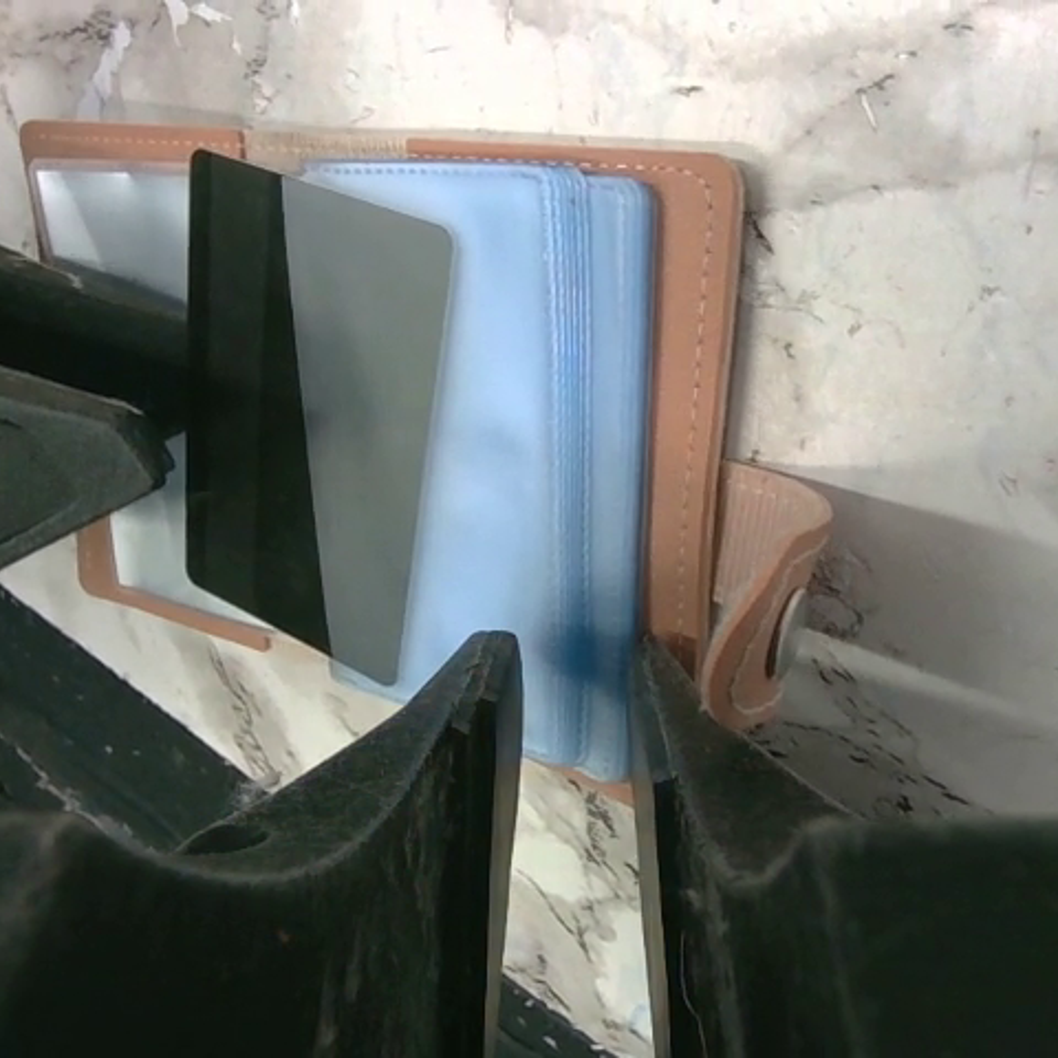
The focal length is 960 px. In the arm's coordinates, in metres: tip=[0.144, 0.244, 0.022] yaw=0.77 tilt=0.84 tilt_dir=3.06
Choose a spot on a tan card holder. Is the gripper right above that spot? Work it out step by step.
Tan card holder: at (739, 523)
Where the gripper would land: (583, 650)
Error right in the picture ≈ 0.024 m
Error up in the picture ≈ 0.024 m
Picture right, in the arm's axes = (cos(yaw), sin(yaw)) = (cos(0.77), sin(0.77)) = (0.718, 0.696)
Picture up, in the arm's axes = (-sin(yaw), cos(yaw)) = (-0.696, 0.718)
Move = error right * picture right + error up * picture up = 0.024 * (0.718, 0.696) + 0.024 * (-0.696, 0.718) = (0.001, 0.034) m
Target = tip + move = (0.144, 0.244) + (0.001, 0.034) = (0.145, 0.278) m
Distance to move = sqrt(0.001^2 + 0.034^2) = 0.034 m
Lined up (within 0.02 m)? 0.034 >= 0.02, so no
